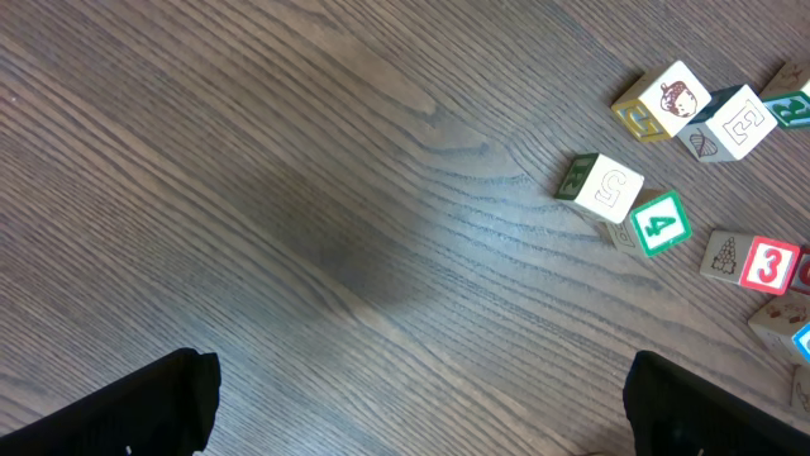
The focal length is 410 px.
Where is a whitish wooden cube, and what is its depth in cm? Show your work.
Pixel: (600, 188)
Endpoints: (568, 170), (632, 204)
Apparent size = √((632 − 568)² + (204 − 170)²) = 72 px
Real size ≈ 4.0 cm
Depth = focal length × real size ÷ apparent size = 410 × 4.0 ÷ 72 = 22.8 cm
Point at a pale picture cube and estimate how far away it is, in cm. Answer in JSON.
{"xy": [667, 96], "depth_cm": 22.2}
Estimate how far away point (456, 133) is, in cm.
24.8
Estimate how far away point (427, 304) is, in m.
0.259
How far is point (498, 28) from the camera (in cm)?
24.3
